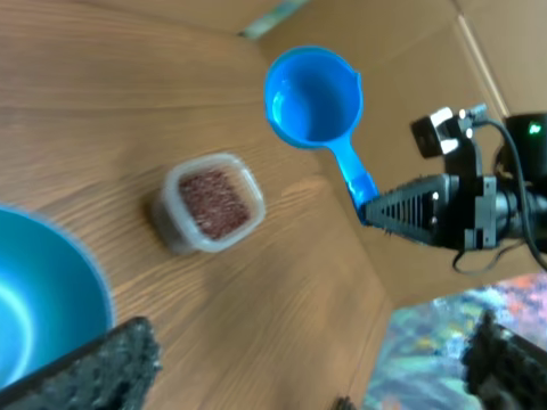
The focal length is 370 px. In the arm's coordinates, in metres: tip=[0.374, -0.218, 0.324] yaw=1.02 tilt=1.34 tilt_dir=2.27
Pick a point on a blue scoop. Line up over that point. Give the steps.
Blue scoop: pixel (313, 96)
Going straight down, the gripper lands: left of the picture
Offset right in the picture ~ 0.081 m
Offset up in the picture ~ 0.280 m
Picture right, in the arm's axes = (cos(yaw), sin(yaw)) = (cos(1.02), sin(1.02)) = (0.523, 0.852)
Picture up, in the arm's axes = (-sin(yaw), cos(yaw)) = (-0.852, 0.523)
Move = offset right * picture right + offset up * picture up = 0.081 * (0.523, 0.852) + 0.280 * (-0.852, 0.523) = (-0.196, 0.215) m
New position = tip + move = (0.374, -0.218) + (-0.196, 0.215) = (0.178, -0.003) m
Distance to move = sqrt((-0.196)**2 + 0.215**2) = 0.291 m
Lined up already (within 0.02 m)? 0.291 >= 0.02, so no
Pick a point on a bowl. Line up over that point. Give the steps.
Bowl: pixel (33, 303)
Going straight down, the gripper lands: left of the picture
Offset right in the picture ~ 0.006 m
Offset up in the picture ~ 0.095 m
Picture right, in the arm's axes = (cos(yaw), sin(yaw)) = (cos(1.02), sin(1.02)) = (0.523, 0.852)
Picture up, in the arm's axes = (-sin(yaw), cos(yaw)) = (-0.852, 0.523)
Move = offset right * picture right + offset up * picture up = 0.006 * (0.523, 0.852) + 0.095 * (-0.852, 0.523) = (-0.078, 0.055) m
New position = tip + move = (0.374, -0.218) + (-0.078, 0.055) = (0.296, -0.163) m
Distance to move = sqrt((-0.078)**2 + 0.055**2) = 0.095 m
Lined up already (within 0.02 m)? 0.095 >= 0.02, so no
